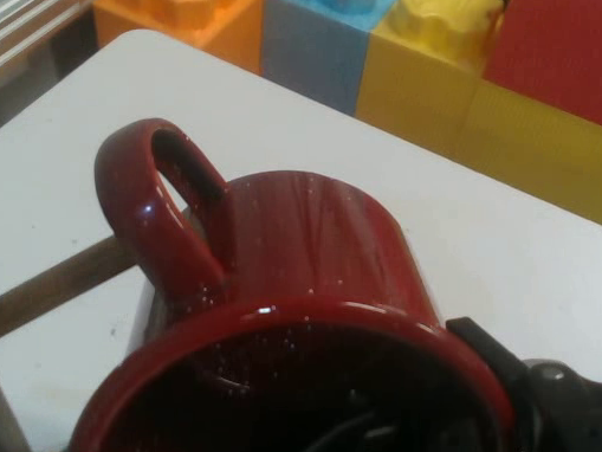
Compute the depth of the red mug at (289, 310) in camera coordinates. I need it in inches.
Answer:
4.6 in
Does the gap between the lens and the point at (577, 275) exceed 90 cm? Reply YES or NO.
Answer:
NO
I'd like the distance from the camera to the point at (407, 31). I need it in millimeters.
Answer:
948 mm
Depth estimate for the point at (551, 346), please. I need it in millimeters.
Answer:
527 mm
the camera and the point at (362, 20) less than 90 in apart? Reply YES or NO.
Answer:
YES
